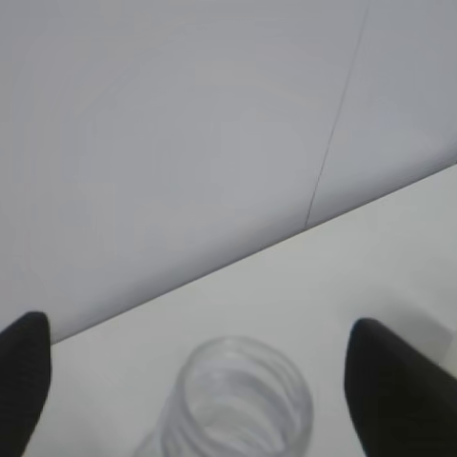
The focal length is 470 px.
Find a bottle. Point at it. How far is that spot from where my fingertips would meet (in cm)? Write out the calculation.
Where the fingertips would meet: at (206, 350), depth ≈ 12.0 cm
Bottle: at (235, 401), depth ≈ 29.6 cm
Forward = object depth − fingertip depth = 29.6 − 12.0 = 17.6 cm
Right of the fingertips ≈ 2.3 cm
Down from the fingertips ≈ 8.4 cm
Total distance = √(forward² + right² + down²) = √(17.6² + 2.3² + 8.4²) = 19.6 cm
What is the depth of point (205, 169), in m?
0.36
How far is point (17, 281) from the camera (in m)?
0.29
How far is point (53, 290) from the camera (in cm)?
31.8
